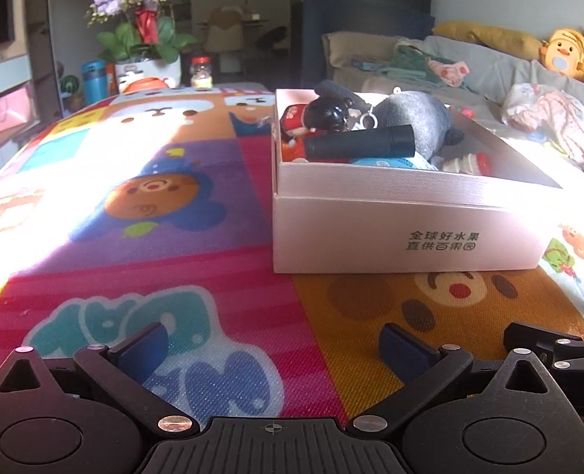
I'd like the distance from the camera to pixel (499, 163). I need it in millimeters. Approx. 239mm
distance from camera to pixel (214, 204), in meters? Approx. 0.250m
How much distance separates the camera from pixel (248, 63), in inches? Approx. 149.0in
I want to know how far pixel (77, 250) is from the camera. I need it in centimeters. Approx. 19.8cm
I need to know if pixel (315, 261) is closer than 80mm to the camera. Nope
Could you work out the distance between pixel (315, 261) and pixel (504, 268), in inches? Approx. 5.4in
